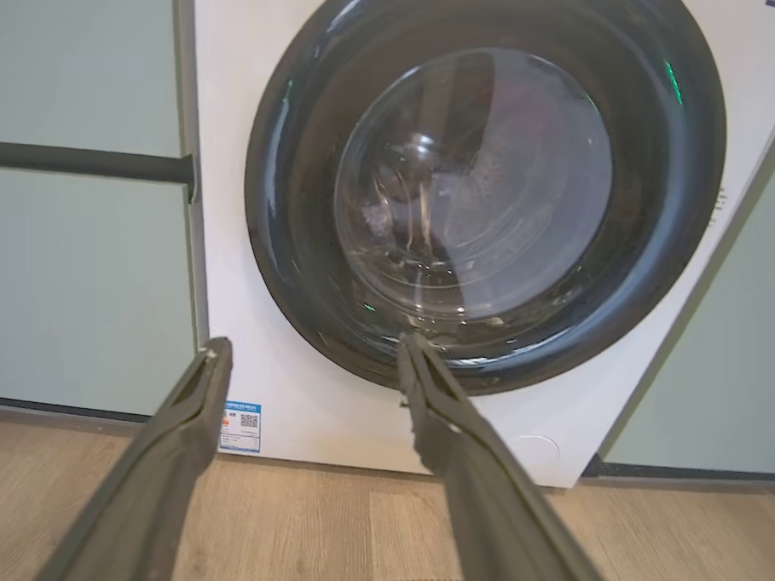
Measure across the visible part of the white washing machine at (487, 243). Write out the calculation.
Physical span ~ 60.9 cm
Edge pixels: (203, 243), (716, 243)
Span in pixels = 716 - 203 = 513 px
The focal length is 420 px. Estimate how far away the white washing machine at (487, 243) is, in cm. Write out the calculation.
Depth = focal length * physical span / span in pixels = 420 * 60.9 / 513 = 49.9 cm
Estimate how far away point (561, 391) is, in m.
0.59
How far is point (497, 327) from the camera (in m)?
0.53
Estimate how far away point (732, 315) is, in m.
0.54
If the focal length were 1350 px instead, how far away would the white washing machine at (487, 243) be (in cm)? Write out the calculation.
Depth = focal length * physical span / span in pixels = 1350 * 60.9 / 513 = 160.3 cm
